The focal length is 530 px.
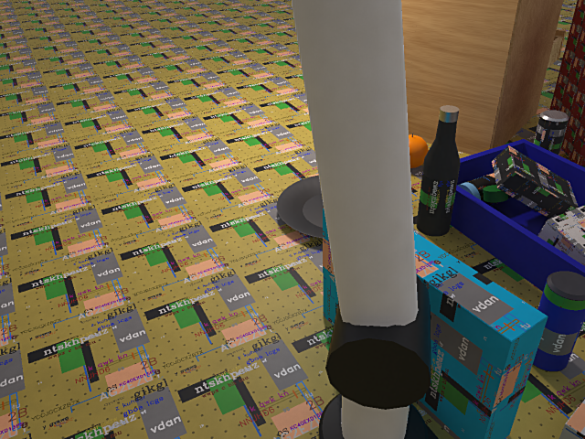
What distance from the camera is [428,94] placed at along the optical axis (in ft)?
3.964

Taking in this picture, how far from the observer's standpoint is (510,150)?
37.09 inches

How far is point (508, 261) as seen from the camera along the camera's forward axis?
2.862 ft

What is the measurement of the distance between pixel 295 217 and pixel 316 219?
40mm

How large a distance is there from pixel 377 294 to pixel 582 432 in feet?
1.097

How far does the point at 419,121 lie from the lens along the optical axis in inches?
49.39

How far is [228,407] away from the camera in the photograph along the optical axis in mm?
667

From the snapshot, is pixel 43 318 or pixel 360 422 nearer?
pixel 360 422

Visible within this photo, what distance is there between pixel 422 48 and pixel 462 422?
2.746ft

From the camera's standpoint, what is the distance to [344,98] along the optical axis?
0.351m

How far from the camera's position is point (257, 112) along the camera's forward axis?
1.459m

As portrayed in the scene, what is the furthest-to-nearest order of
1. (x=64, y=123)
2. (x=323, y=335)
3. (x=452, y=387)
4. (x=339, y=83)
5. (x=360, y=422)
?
1. (x=64, y=123)
2. (x=323, y=335)
3. (x=452, y=387)
4. (x=360, y=422)
5. (x=339, y=83)

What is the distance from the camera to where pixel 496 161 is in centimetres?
96.4

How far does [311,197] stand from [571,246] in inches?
18.76

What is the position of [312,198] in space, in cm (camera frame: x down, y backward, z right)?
(-4.3, -106.9, 4.0)

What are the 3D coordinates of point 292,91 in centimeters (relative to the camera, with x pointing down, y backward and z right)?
(-38.5, -158.5, -0.1)

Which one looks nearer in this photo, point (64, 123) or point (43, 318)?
point (43, 318)

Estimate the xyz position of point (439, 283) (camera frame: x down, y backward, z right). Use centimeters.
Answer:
(6.8, -55.9, 15.5)

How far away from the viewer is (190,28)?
7.324 feet

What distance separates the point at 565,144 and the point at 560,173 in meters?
0.214

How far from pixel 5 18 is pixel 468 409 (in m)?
2.723

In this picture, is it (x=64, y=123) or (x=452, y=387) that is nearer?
(x=452, y=387)

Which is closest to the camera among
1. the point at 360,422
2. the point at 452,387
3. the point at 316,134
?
the point at 316,134
